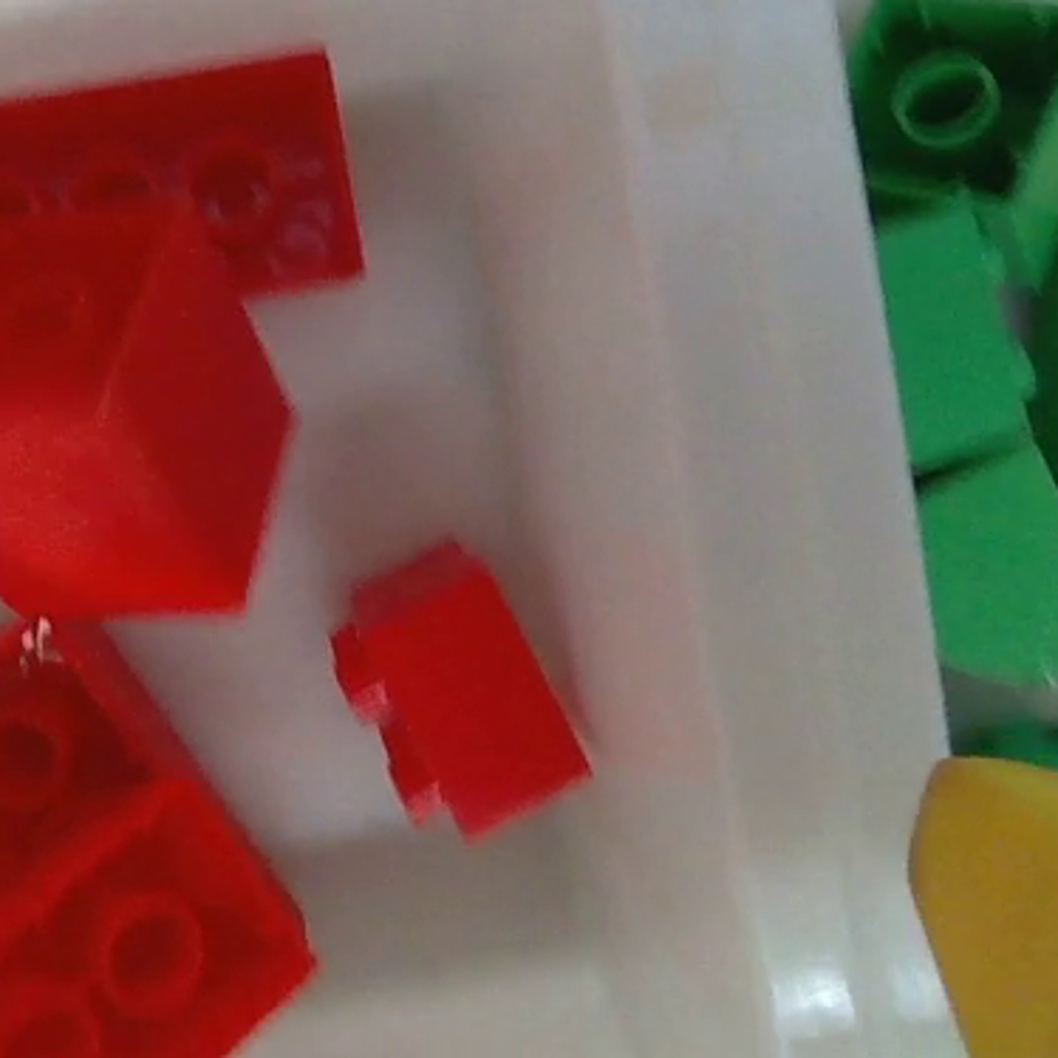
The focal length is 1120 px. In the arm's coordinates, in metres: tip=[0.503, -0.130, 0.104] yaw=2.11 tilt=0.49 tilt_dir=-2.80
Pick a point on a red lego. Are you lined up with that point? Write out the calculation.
Red lego: pixel (434, 657)
Where the gripper would land: (325, 661)
Error right in the image ≈ 0.013 m
Error up in the image ≈ 0.003 m
Image right, in the arm's axes = (cos(yaw), sin(yaw)) = (cos(2.11), sin(2.11)) = (-0.513, 0.858)
Image up, in the arm's axes = (-sin(yaw), cos(yaw)) = (-0.858, -0.513)
Move = error right × image right + error up × image up = 0.013 × (-0.513, 0.858) + 0.003 × (-0.858, -0.513) = (-0.009, 0.010) m
Goal = tip + move = (0.503, -0.130) + (-0.009, 0.010) = (0.494, -0.120) m
Distance to move = √((-0.009)² + 0.010²) = 0.013 m
Lined up (within 0.02 m)? 0.013 < 0.02, so yes
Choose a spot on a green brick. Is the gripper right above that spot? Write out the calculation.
Green brick: pixel (963, 369)
Where the gripper would land: (325, 661)
Error right in the image ≈ 0.082 m
Error up in the image ≈ 0.040 m
Image right, in the arm's axes = (cos(yaw), sin(yaw)) = (cos(2.11), sin(2.11)) = (-0.513, 0.858)
Image up, in the arm's axes = (-sin(yaw), cos(yaw)) = (-0.858, -0.513)
Move = error right × image right + error up × image up = 0.082 × (-0.513, 0.858) + 0.040 × (-0.858, -0.513) = (-0.076, 0.050) m
Goal = tip + move = (0.503, -0.130) + (-0.076, 0.050) = (0.427, -0.080) m
Distance to move = √((-0.076)² + 0.050²) = 0.091 m
Lined up (within 0.02 m)? 0.091 ≥ 0.02, so no
